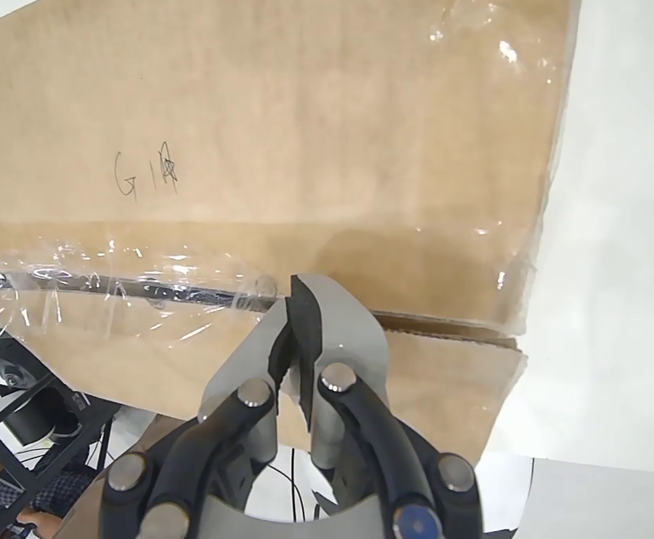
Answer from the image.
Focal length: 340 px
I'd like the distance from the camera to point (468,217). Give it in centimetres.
10.0 cm.
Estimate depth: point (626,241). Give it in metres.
0.253 m.
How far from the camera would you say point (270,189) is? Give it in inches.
4.6 in.
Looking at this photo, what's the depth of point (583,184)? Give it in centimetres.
24.5 cm.
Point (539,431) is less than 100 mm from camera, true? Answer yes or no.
No.
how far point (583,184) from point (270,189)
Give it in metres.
0.242 m.
